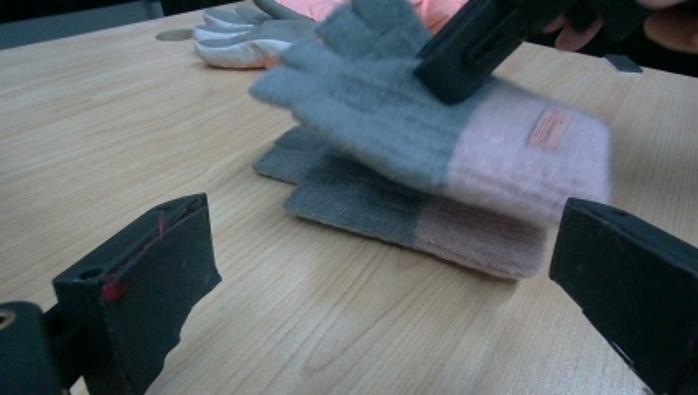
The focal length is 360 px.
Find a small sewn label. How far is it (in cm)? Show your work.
Position in the image: (549, 130)
Opposite edges: (537, 123), (562, 135)
Size in the image = √((562 − 537)² + (135 − 123)²) = 28 px
Actual size ≈ 1.0 cm
Depth = focal length × actual size / size in the image = 360 × 1.0 / 28 = 12.9 cm
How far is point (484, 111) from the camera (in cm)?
14.8
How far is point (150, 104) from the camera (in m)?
0.280
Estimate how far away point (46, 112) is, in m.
0.267
